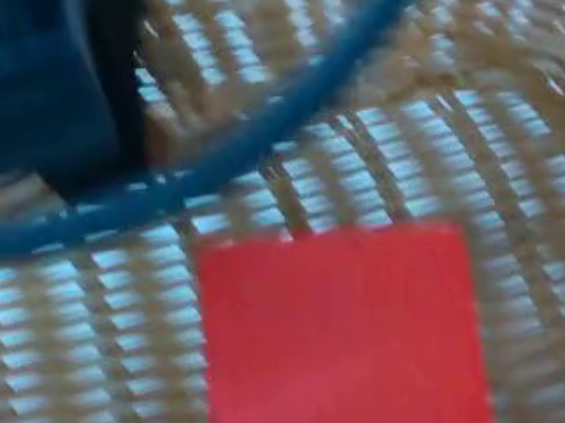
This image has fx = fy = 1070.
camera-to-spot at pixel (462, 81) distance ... 31.8 cm
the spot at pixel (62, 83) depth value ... 14.4 cm
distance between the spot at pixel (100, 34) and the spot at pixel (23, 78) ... 6.4 cm
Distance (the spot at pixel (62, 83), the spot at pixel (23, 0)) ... 1.1 cm
